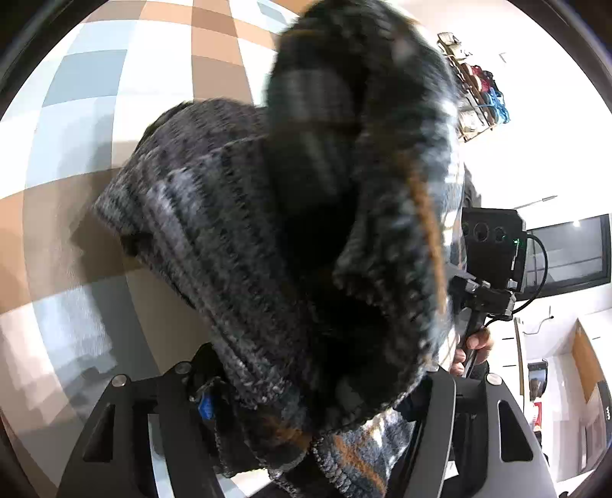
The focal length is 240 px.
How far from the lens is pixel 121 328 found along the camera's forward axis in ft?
0.32

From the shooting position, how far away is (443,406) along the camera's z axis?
5.1cm

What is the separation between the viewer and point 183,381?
2.47 inches

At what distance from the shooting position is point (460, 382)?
65 mm

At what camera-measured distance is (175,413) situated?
4.9 cm

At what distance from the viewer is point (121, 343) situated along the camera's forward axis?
9.4cm

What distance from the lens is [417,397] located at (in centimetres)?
6.2

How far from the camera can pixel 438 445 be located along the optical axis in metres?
0.04
